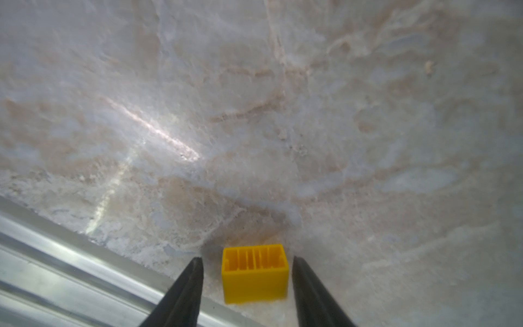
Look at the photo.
Looking at the picture, what's the actual width of the yellow lego at (x=255, y=267)?
0.03 metres
